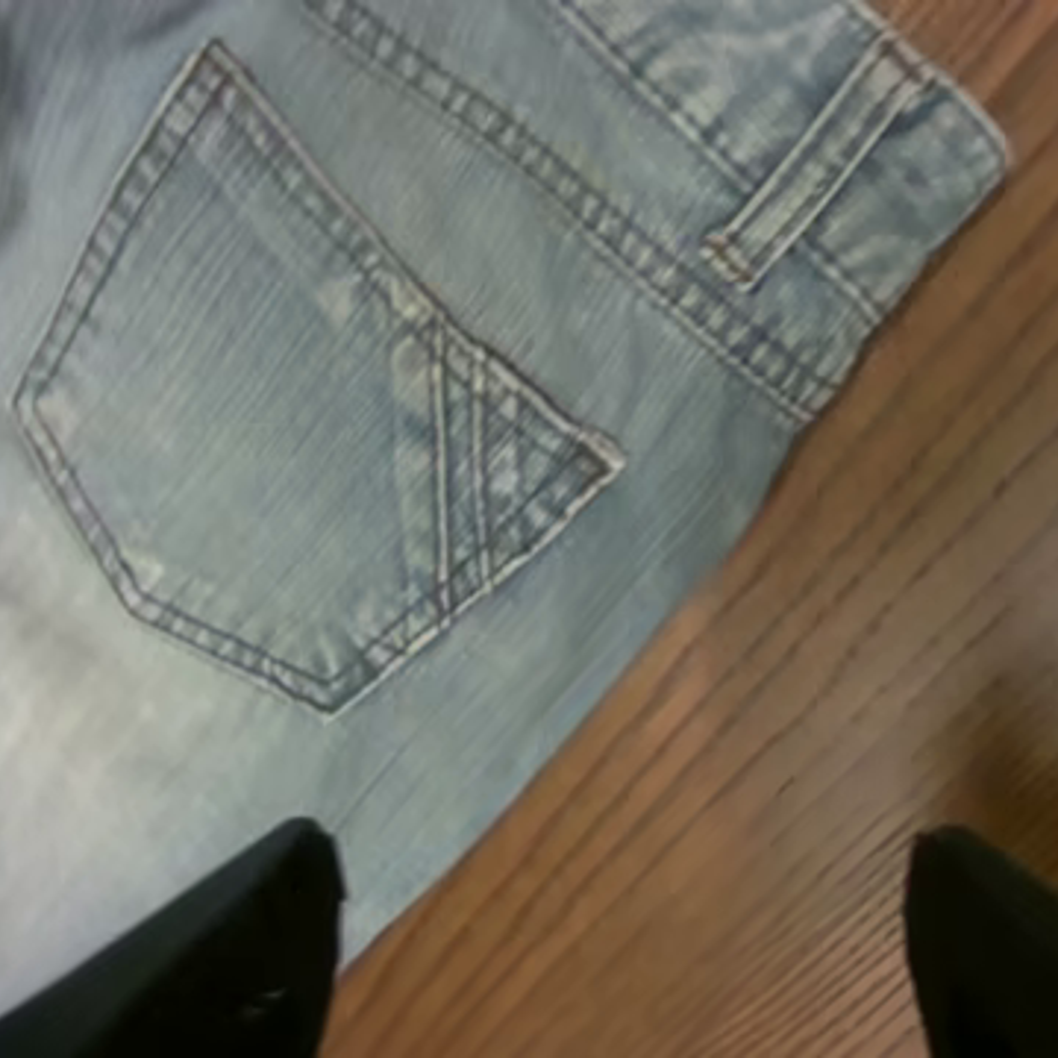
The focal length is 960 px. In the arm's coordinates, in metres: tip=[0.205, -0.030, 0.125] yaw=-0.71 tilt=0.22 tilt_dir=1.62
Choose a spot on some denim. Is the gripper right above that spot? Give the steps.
Denim: pixel (280, 333)
Going straight down, the gripper lands at: (710, 520)
Gap right in the picture ≈ -0.106 m
Gap up in the picture ≈ 0.041 m
Picture right, in the arm's axes = (cos(yaw), sin(yaw)) = (cos(-0.71), sin(-0.71)) = (0.758, -0.652)
Picture up, in the arm's axes = (-sin(yaw), cos(yaw)) = (0.652, 0.758)
Move = gap right * picture right + gap up * picture up = -0.106 * (0.758, -0.652) + 0.041 * (0.652, 0.758) = (-0.054, 0.100) m
Target = tip + move = (0.205, -0.030) + (-0.054, 0.100) = (0.151, 0.070) m
Distance to move = sqrt((-0.054)^2 + 0.100^2) = 0.114 m
Lined up (within 0.02 m)? 0.114 >= 0.02, so no
